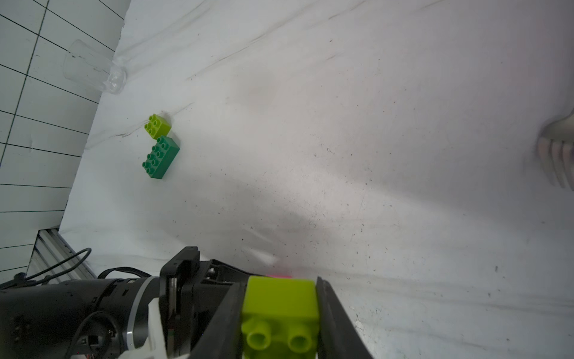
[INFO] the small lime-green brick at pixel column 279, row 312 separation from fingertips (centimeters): 2.1
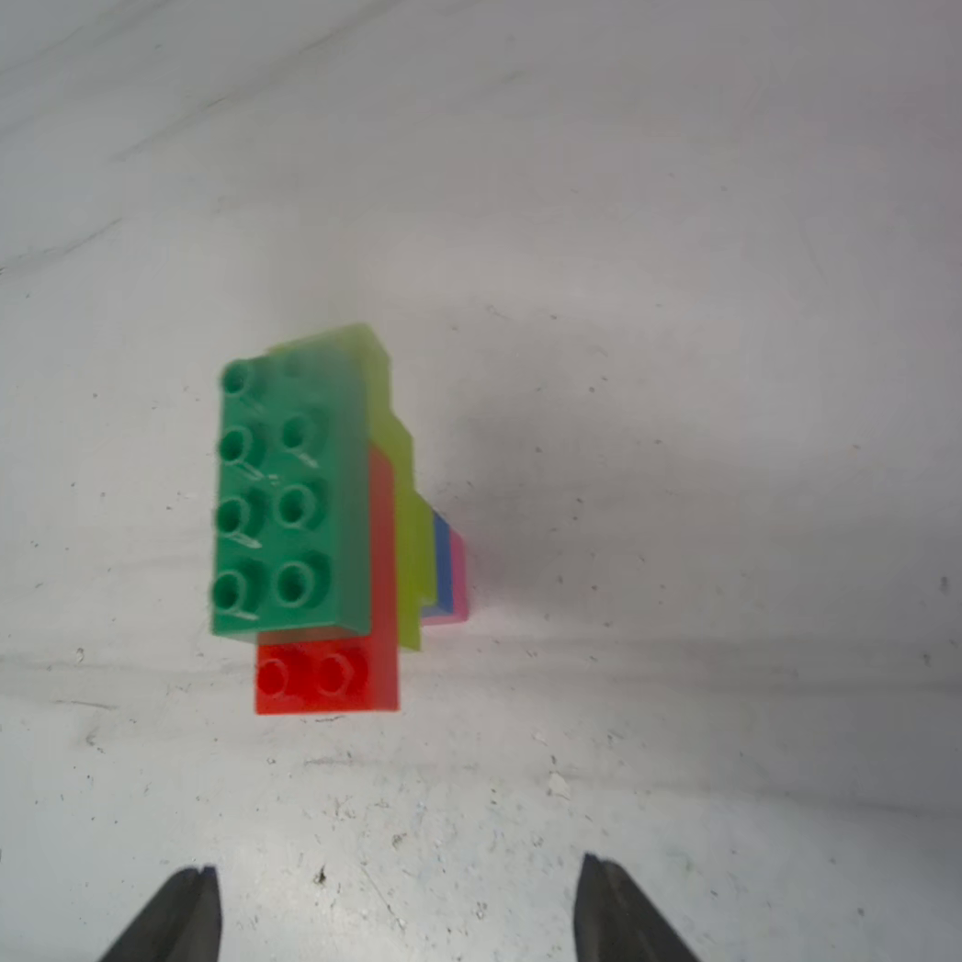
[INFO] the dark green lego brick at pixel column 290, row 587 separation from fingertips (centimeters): 6.3
